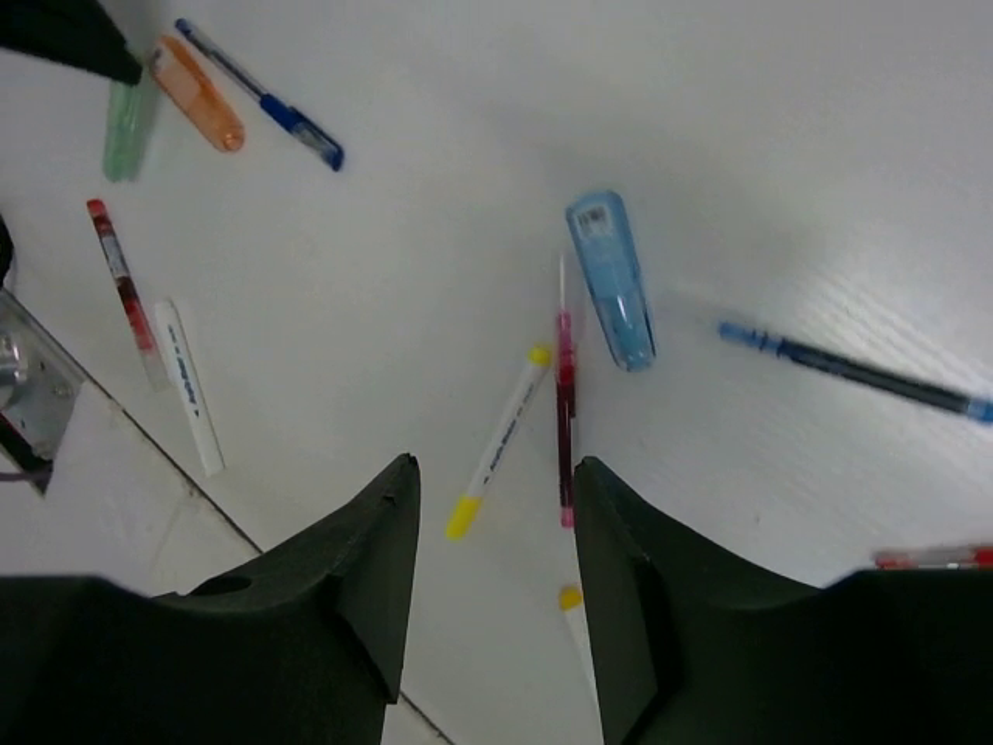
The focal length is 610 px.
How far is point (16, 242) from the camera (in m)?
0.472
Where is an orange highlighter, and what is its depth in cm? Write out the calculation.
Location: (177, 73)
Opposite edges: (181, 108), (212, 83)
Span in pixels = √((212 - 181)² + (108 - 83)²) = 40 px
True span ≈ 2.5 cm
Depth = focal length × true span / span in pixels = 610 × 2.5 / 40 = 38.1 cm
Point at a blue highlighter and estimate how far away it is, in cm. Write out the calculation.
Location: (598, 218)
Opposite edges: (590, 195), (639, 368)
Span in pixels = √((639 - 590)² + (368 - 195)²) = 180 px
True span ≈ 8.4 cm
Depth = focal length × true span / span in pixels = 610 × 8.4 / 180 = 28.5 cm
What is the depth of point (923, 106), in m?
0.237
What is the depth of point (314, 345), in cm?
37.2
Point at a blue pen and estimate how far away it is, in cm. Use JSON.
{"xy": [284, 115], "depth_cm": 34.6}
